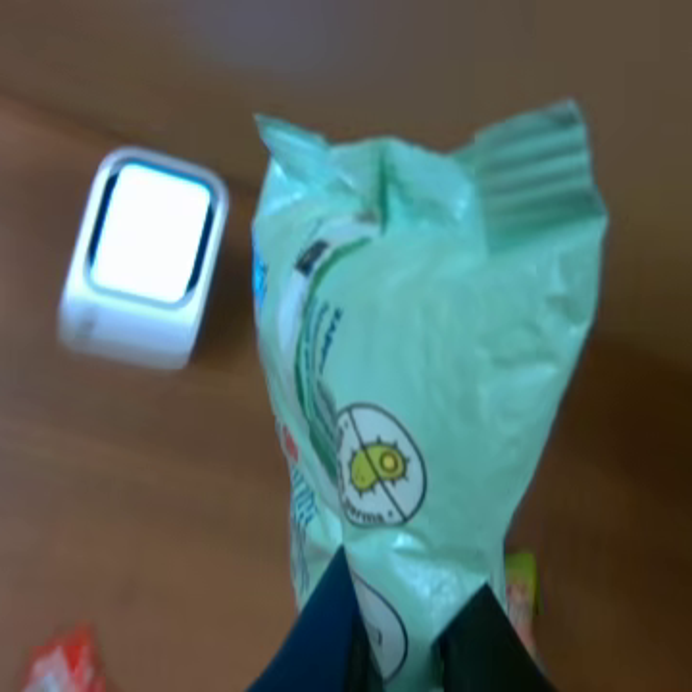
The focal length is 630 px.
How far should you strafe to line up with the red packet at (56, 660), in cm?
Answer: 22.0 centimetres left
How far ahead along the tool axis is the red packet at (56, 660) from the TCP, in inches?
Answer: 7.7 inches
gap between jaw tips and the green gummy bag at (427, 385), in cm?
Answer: 4.3 centimetres
